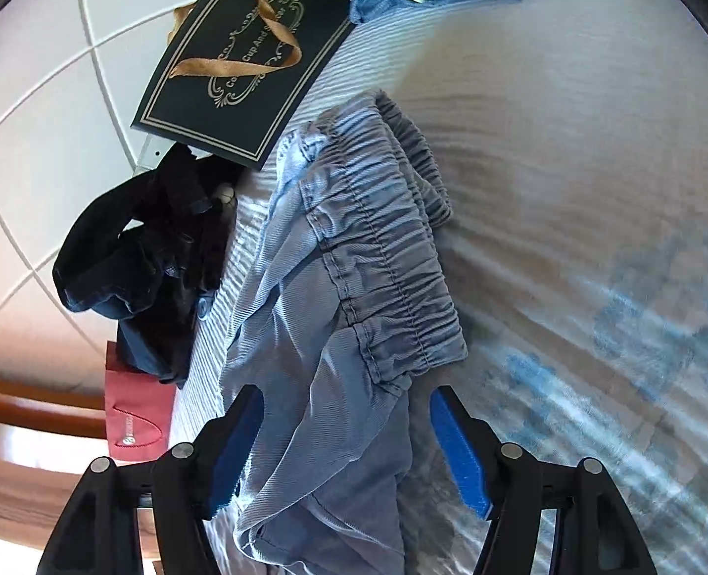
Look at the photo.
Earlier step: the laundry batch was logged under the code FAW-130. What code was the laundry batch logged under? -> The laundry batch was logged under the code FAW-130.
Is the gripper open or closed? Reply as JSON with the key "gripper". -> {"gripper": "open"}
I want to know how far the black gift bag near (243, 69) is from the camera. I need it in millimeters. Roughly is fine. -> I'd say 233 mm.
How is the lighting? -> Bright at lower left, dimmer elsewhere
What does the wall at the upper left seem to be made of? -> It seems to be made of pale tiles.
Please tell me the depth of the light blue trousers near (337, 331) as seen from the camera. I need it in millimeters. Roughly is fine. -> Roughly 117 mm.
